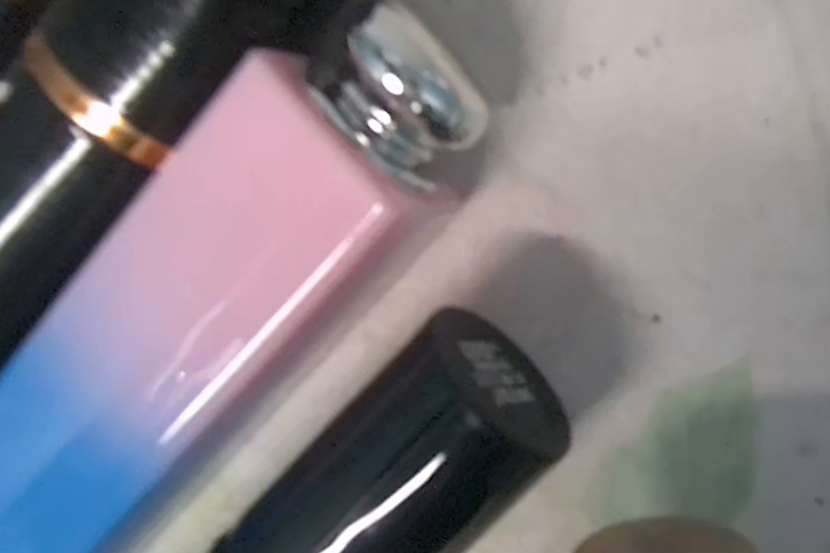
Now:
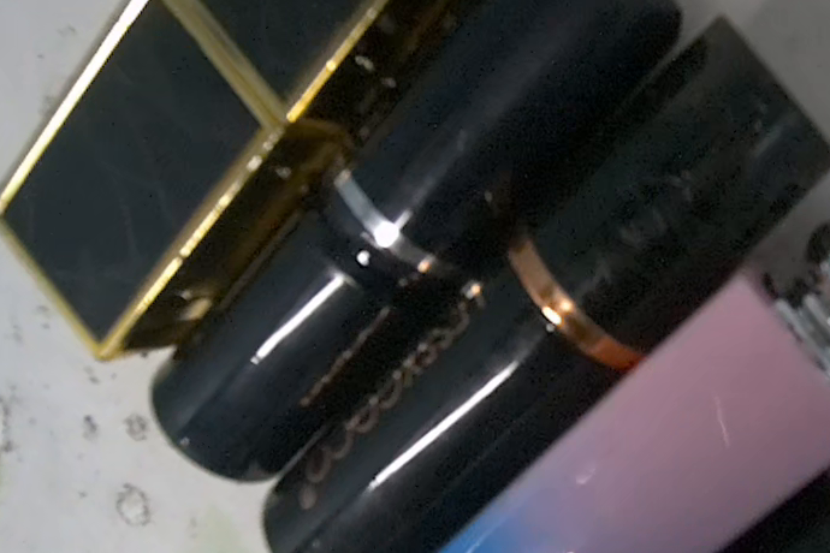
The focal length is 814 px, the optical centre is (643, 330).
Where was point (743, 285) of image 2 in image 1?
[260, 62]
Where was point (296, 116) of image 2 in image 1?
out of view
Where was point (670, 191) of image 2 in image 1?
out of view
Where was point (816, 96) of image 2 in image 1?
out of view
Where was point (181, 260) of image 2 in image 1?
out of view
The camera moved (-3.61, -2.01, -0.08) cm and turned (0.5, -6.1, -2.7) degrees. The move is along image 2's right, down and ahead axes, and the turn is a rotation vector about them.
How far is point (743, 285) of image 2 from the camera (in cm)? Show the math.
Same point in image 1: (260, 62)
Lens distortion: small, but non-square pixels can throw off triangulation
Depth by eye: about 8.1 cm
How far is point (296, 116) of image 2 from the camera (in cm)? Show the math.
Same point in image 1: out of view, so can't triangulate
Depth by eye: about 8.4 cm
